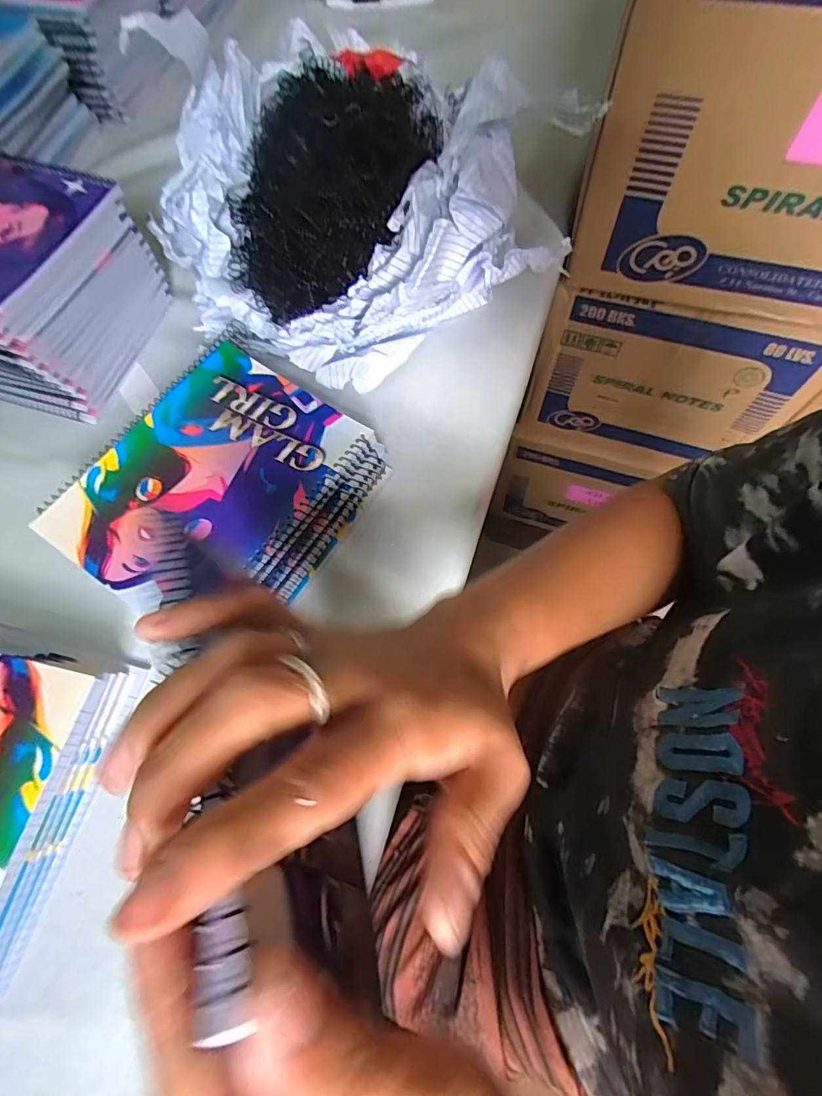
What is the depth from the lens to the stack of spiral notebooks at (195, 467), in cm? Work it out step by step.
Edges: (301, 387), (128, 605)
Real size parallel to the image plane ≈ 21.1 cm
Size in the image = √((301 - 128)² + (605 - 387)²) = 278 px
Focal length ≈ 510 px
Distance from the camera = focal length · real size / size in the image = 510 · 21.1 / 278 = 38.7 cm
